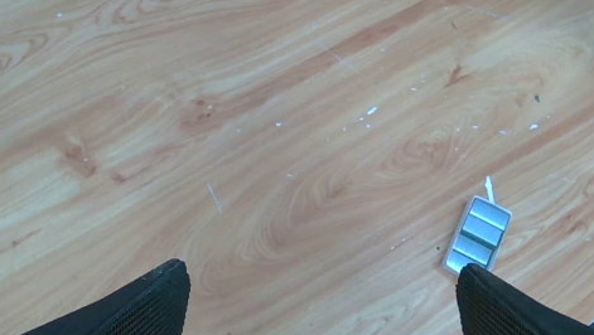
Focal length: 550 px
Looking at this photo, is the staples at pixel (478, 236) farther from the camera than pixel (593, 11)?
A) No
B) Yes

A)

